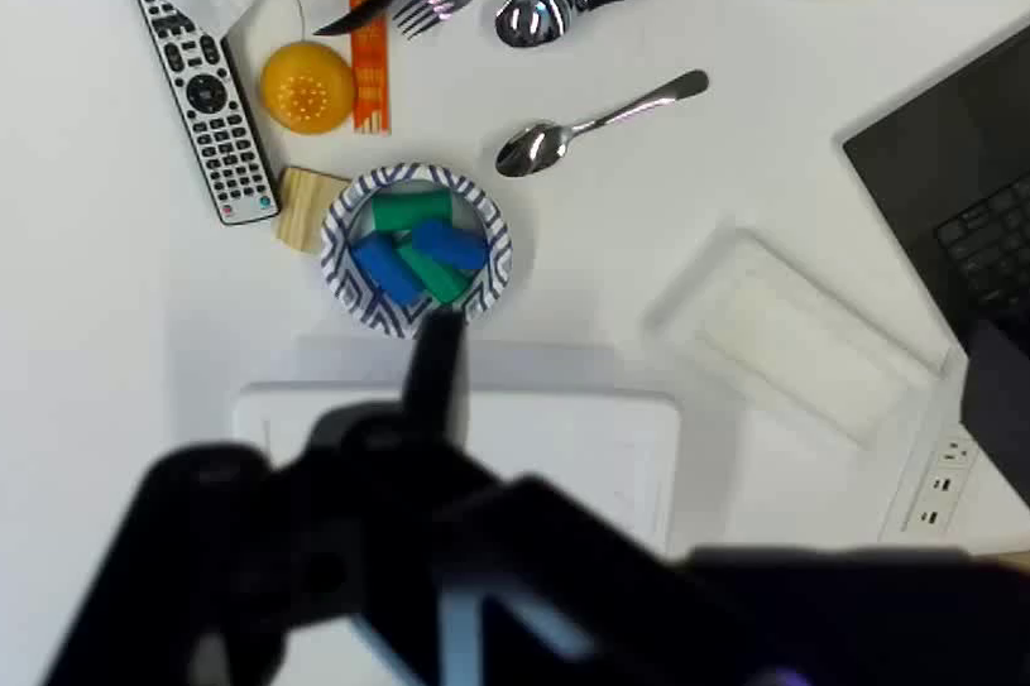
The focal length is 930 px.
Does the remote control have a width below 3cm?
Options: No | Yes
No
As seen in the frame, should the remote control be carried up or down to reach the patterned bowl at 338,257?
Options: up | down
down
